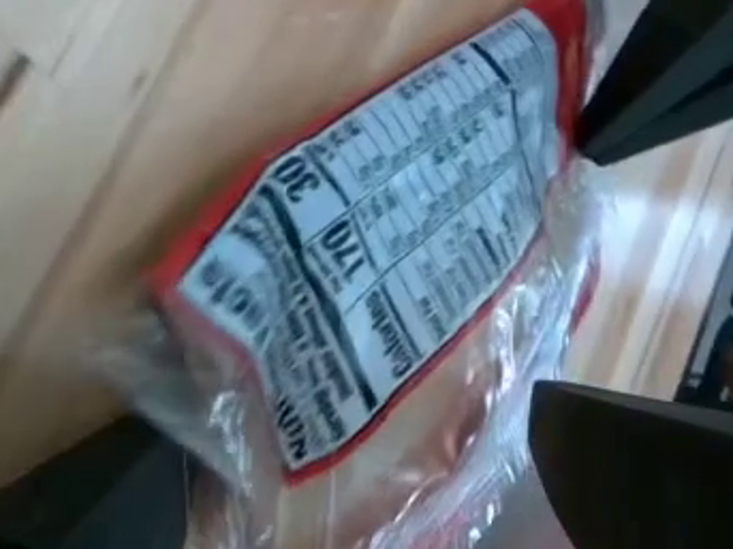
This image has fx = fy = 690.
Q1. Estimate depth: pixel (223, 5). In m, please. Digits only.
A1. 0.09

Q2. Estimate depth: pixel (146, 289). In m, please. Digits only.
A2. 0.09

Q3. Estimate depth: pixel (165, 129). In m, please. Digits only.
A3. 0.09

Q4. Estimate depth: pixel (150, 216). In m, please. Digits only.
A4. 0.09

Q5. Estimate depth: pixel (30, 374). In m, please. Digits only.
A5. 0.08

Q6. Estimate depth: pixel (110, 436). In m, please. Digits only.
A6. 0.08

